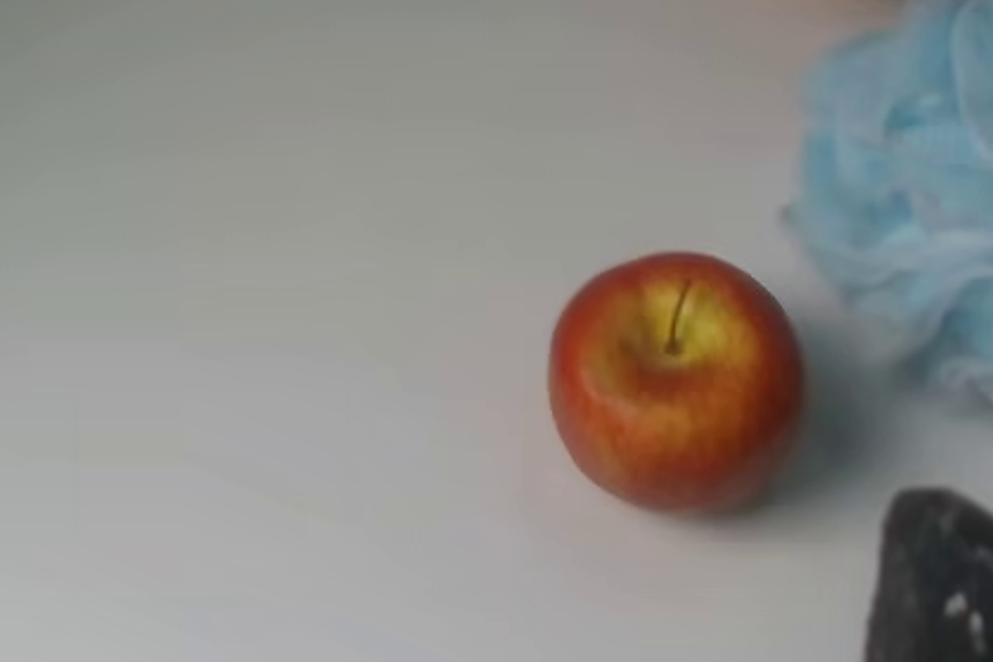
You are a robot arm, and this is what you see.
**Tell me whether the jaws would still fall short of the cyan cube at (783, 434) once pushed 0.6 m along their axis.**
I can't see the cyan cube here.

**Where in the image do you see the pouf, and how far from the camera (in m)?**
(963, 186), 0.427 m

